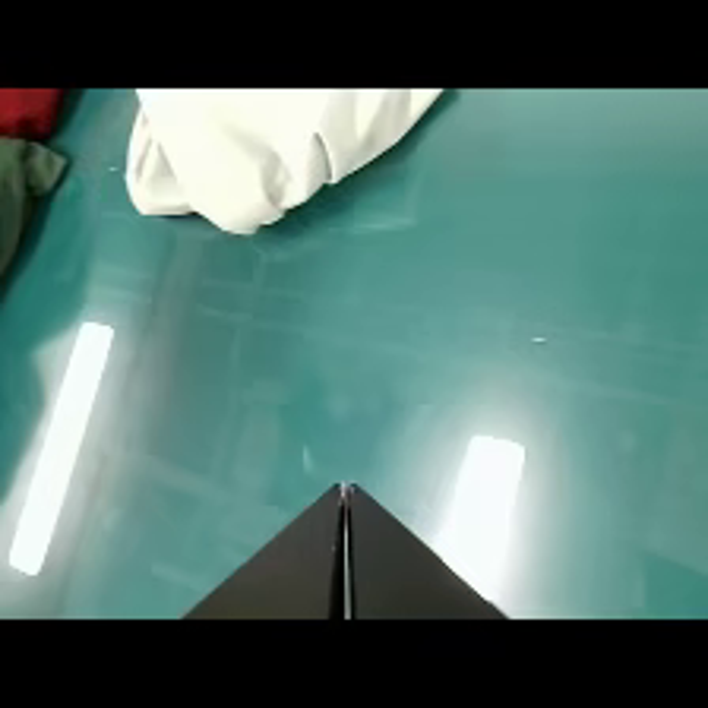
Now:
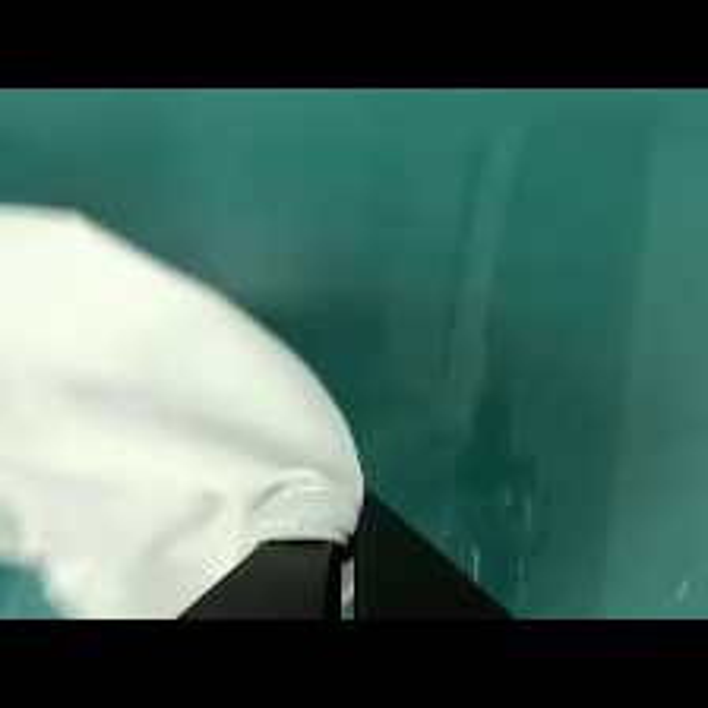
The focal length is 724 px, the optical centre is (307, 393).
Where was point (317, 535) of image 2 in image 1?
moved
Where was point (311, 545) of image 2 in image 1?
on the gripper
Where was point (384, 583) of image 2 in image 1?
on the gripper
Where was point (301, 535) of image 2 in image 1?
moved
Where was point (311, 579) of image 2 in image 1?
on the gripper
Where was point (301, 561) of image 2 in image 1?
on the gripper
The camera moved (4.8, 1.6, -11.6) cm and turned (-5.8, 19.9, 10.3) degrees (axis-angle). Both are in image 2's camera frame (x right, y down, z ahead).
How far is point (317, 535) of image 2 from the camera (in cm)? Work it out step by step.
In image 1: it moved, so can't triangulate
Estimated depth ≈ 13.5 cm
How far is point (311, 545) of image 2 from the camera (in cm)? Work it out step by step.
In image 1: it moves with the camera, so can't triangulate
Estimated depth ≈ 13.0 cm
